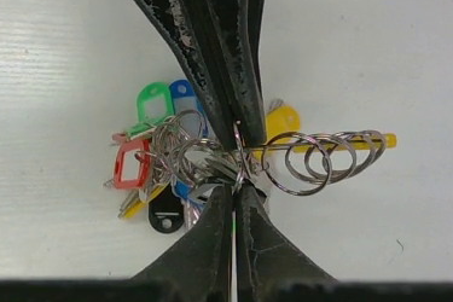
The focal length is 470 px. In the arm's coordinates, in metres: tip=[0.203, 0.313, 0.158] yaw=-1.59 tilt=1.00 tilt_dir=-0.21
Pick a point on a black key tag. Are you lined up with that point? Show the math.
Black key tag: pixel (164, 209)
Where the gripper would land if lowered straight down: (168, 189)
Error right in the image ~ -0.003 m
Error up in the image ~ -0.012 m
Image right, in the arm's axes = (cos(yaw), sin(yaw)) = (cos(-1.59), sin(-1.59)) = (-0.019, -1.000)
Image up, in the arm's axes = (-sin(yaw), cos(yaw)) = (1.000, -0.019)
Move = error right * image right + error up * image up = -0.003 * (-0.019, -1.000) + (-0.012) * (1.000, -0.019) = (-0.012, 0.003) m
Goal = tip + move = (0.203, 0.313) + (-0.012, 0.003) = (0.191, 0.316) m
Length of the move = sqrt((-0.012)**2 + 0.003**2) = 0.012 m
Lined up (within 0.02 m)? 0.012 < 0.02, so yes
